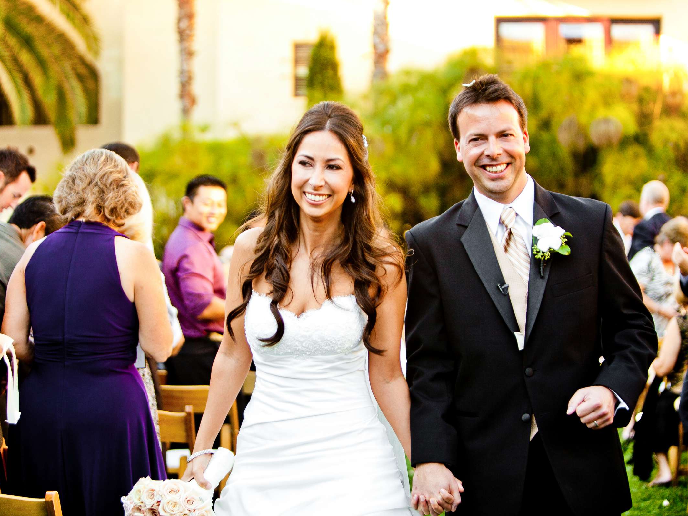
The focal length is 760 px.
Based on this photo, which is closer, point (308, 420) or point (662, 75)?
point (308, 420)

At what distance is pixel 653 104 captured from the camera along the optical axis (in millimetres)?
13085

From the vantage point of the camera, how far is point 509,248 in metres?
2.73

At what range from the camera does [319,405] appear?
2836 millimetres

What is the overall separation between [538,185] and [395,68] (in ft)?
44.9

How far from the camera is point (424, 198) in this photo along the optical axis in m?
13.1

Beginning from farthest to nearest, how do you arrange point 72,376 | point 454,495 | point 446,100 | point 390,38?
point 390,38, point 446,100, point 72,376, point 454,495

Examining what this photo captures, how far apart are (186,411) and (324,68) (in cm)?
1247

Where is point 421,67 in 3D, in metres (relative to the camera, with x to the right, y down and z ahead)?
(1.46, -3.58, 14.37)

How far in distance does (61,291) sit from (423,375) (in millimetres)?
1733

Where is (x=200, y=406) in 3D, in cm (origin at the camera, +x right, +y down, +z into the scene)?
(-79, 82, 423)

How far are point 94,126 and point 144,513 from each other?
54.8 feet

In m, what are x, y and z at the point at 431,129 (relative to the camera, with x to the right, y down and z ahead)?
(1.48, -2.16, 12.85)

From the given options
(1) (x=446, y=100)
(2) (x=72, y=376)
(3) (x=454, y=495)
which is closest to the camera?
(3) (x=454, y=495)

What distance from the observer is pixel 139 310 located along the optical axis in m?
3.52

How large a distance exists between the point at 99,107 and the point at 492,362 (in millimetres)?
16815

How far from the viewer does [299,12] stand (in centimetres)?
1636

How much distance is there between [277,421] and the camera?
284 cm

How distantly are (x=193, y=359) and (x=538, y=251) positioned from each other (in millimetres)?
3550

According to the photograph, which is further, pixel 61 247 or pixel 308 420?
pixel 61 247

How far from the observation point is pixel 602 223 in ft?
8.88

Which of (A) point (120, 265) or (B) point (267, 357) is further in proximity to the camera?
(A) point (120, 265)

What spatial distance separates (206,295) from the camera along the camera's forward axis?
5.51 m
